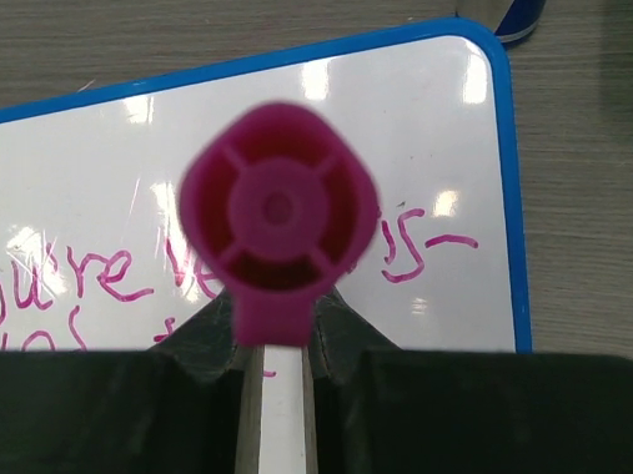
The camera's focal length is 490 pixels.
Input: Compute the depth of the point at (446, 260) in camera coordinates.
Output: 7.4 inches.
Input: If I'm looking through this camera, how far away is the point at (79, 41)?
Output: 15.2 inches.
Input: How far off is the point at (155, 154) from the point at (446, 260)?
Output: 4.7 inches.
